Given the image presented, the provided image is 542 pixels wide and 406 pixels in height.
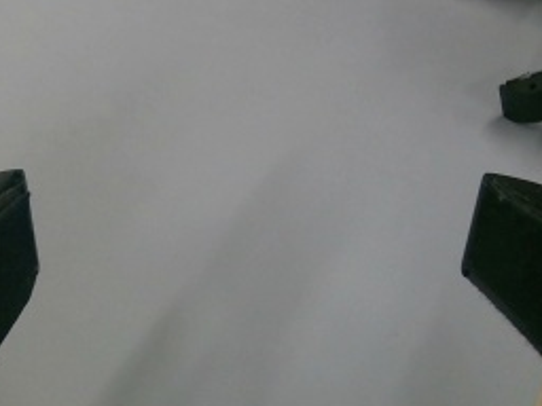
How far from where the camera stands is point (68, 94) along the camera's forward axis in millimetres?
198

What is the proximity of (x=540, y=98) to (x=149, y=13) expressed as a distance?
0.592 ft

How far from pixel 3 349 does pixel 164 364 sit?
0.182 feet

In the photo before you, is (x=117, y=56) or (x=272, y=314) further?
(x=117, y=56)

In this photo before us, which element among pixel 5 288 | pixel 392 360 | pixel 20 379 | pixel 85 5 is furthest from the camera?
pixel 85 5

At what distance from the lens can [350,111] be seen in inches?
8.42

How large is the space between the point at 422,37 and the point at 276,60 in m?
0.08

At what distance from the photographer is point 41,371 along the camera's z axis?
0.15 m

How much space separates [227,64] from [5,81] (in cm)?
10.2

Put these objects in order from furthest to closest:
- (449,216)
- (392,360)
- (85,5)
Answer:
(85,5) > (449,216) > (392,360)

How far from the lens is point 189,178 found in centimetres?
18.7

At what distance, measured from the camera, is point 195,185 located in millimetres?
186

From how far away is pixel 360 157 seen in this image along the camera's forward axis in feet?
0.67

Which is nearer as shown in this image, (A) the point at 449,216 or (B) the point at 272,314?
(B) the point at 272,314

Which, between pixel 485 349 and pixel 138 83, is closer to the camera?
pixel 485 349

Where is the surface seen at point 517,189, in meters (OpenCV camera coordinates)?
(0.043, -0.002, 0.087)

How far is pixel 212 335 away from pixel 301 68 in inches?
5.13

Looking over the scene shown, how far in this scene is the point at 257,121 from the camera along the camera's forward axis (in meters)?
0.20

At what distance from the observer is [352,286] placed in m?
0.18

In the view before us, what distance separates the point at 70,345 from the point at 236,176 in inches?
3.53

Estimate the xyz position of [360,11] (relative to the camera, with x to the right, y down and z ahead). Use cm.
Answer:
(4.6, -10.0, 24.4)

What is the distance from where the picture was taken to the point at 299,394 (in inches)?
6.16

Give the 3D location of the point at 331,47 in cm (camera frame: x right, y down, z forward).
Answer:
(2.9, -7.6, 22.9)
